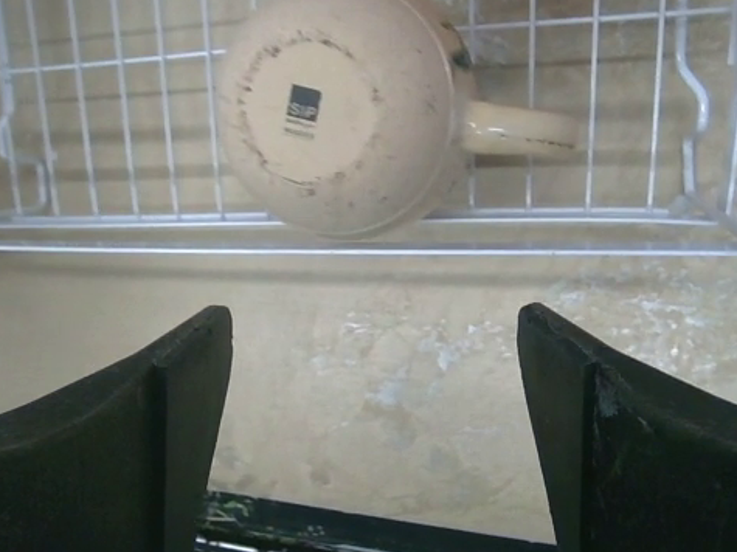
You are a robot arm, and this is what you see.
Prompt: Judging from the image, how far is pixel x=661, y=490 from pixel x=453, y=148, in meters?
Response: They're about 0.154 m apart.

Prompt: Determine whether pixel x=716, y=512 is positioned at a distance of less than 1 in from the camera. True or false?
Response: False

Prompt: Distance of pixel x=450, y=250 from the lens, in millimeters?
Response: Depth: 313 mm.

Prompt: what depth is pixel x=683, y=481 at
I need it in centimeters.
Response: Roughly 6.9 cm.

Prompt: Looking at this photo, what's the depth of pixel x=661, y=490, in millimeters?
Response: I'd say 74 mm.

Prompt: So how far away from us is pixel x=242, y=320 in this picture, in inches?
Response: Pixel x=242, y=320 sits about 15.3 in away.

